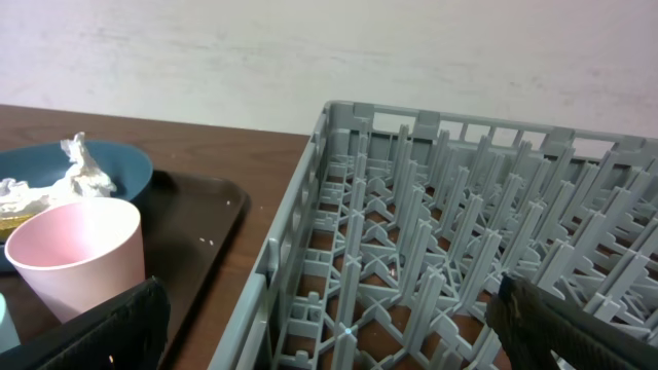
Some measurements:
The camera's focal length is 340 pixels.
Operator: How far across, left or right, is the brown tray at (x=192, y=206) from the jaws?
[A] left 6.4 inches [B] right 6.4 inches
Robot: [A]
Operator: How far should the end effector advance along its axis to be level with the white tissue at (x=85, y=183)?
[A] 20.1 inches [B] 9.8 inches
Robot: [B]
Operator: From the jaws, how far left or right is the pink cup?
[A] right 7.8 inches [B] left 7.8 inches
Robot: [B]
